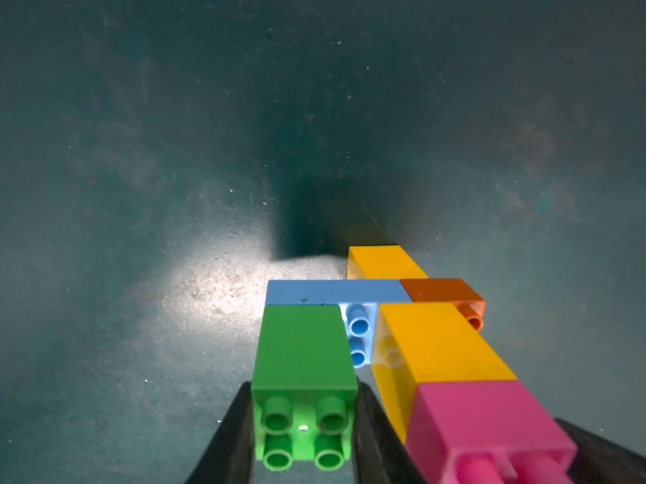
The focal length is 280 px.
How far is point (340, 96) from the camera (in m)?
0.14
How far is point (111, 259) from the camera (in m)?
0.15
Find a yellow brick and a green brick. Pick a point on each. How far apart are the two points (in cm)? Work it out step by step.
Yellow brick: pixel (429, 346), depth ≈ 9.6 cm
Green brick: pixel (304, 387), depth ≈ 8.0 cm
Gap in the image plane ≈ 4.3 cm
Depth gap = 9.6 − 8.0 = 1.6 cm
Straight-line distance = √(gap in the image plane² + depth gap²) = √(4.3² + 1.6²) = 4.6 cm
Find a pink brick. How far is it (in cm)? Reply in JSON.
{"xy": [485, 439], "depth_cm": 7.0}
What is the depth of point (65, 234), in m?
0.15
